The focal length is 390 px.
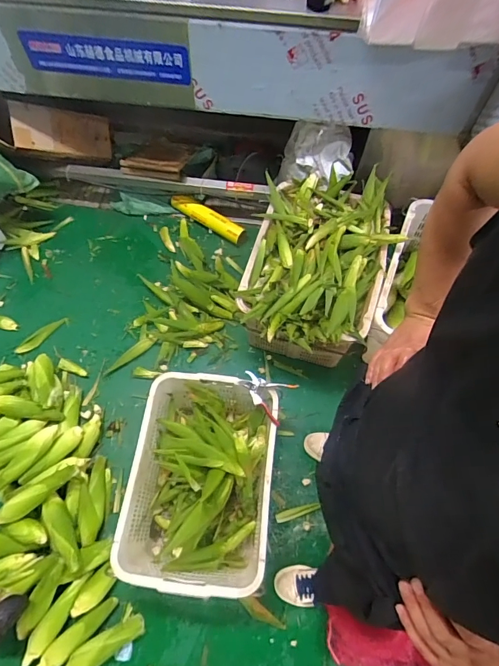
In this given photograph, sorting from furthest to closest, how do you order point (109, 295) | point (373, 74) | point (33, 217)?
point (33, 217), point (109, 295), point (373, 74)

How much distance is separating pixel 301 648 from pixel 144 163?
1.991m

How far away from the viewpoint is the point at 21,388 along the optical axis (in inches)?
58.39

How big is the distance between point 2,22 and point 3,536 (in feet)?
5.768

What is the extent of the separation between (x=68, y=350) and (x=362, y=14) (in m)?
1.577

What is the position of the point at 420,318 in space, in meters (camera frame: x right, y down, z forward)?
(0.269, -0.022, 0.611)

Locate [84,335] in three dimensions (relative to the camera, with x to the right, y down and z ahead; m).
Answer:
(-0.731, 0.013, 1.716)

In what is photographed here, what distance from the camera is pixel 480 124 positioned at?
1.313 meters

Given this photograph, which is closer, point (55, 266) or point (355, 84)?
point (355, 84)

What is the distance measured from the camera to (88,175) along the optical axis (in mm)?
1872

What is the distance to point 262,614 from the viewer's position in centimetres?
125.5

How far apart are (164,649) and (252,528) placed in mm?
440

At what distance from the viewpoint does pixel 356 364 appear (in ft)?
5.430

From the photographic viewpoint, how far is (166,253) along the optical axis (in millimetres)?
1907

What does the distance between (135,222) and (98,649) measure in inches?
67.68

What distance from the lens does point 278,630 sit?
122.4cm

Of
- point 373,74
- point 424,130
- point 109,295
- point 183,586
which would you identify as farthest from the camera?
point 109,295

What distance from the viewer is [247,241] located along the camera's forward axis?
1.915 meters

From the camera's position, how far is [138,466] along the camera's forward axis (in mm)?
1234

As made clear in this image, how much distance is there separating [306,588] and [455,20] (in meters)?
1.629

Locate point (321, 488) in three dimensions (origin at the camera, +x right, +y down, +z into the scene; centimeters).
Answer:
(11.2, 24.0, 59.8)

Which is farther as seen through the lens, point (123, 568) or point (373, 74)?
point (373, 74)

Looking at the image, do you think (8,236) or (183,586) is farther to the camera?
(8,236)
